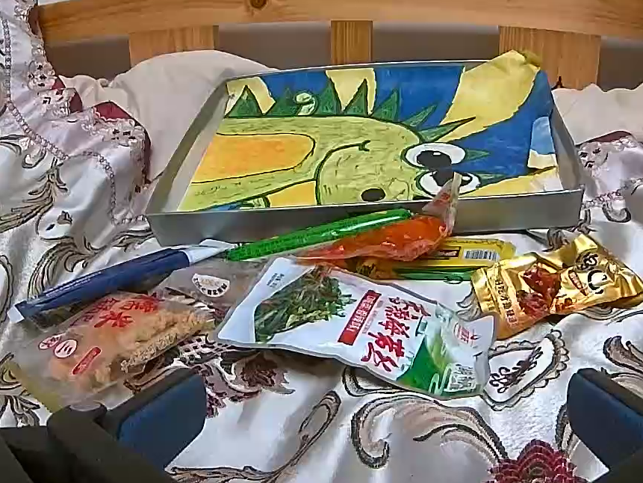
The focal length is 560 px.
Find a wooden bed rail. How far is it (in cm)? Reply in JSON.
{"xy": [556, 22], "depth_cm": 57.2}
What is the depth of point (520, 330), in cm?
33.6
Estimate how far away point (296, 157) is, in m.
0.537
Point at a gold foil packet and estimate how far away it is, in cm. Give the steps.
Location: (573, 278)
Edge pixels: (476, 302), (625, 265)
Size in the image = √((625 − 476)² + (302 − 265)²) = 154 px
True size ≈ 10.3 cm
Depth = focal length × true size / size in the image = 560 × 10.3 / 154 = 37.5 cm
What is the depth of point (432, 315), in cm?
33.8
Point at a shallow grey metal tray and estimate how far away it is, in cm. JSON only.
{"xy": [535, 211], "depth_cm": 41.3}
